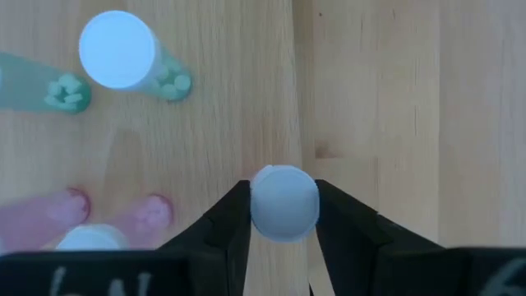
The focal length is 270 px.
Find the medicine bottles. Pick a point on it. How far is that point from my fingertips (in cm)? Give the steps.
Where the fingertips would meet: pixel (287, 192), depth ≈ 10.9 cm
Medicine bottles: pixel (283, 202), depth ≈ 9.1 cm
Ahead = object depth - fingertip depth = 9.1 - 10.9 = -1.8 cm
Right of the fingertips ≈ -0.3 cm
Down from the fingertips ≈ 0.0 cm
Distance = √(ahead² + right² + down²) = √((-1.8)² + (-0.3)² + 0.0²) = 1.8 cm
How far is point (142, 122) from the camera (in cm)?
15.3
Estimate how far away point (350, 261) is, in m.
0.076
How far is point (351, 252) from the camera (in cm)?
7.5
